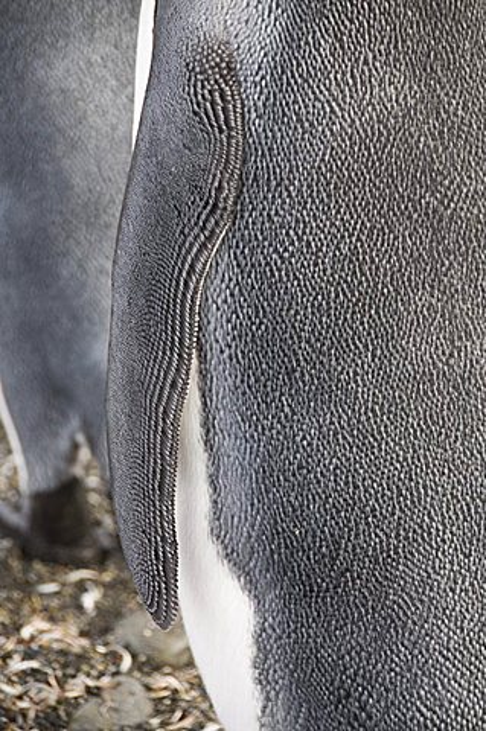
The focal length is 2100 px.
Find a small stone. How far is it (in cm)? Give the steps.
Pixel: (153, 640)
Edges: (118, 623), (191, 657)
Size in the image = √((191 − 118)² + (657 − 623)²) = 81 px
Physical size ≈ 5.0 cm
Distance from the camera = focal length × physical size ÷ size in the image = 2100 × 5.0 ÷ 81 = 129.6 cm
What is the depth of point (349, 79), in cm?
90.6
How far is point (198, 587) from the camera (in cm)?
101.8
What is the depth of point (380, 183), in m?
0.913
